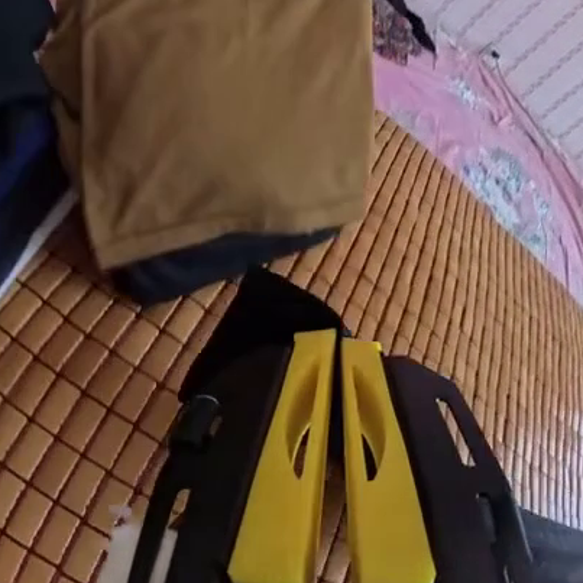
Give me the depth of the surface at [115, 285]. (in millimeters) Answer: About 364 mm.
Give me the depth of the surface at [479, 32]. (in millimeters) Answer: About 1505 mm.
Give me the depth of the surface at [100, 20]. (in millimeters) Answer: About 233 mm.
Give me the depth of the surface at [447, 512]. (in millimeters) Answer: About 64 mm.
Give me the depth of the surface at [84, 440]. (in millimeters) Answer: About 291 mm.
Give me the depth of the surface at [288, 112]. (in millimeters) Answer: About 303 mm.
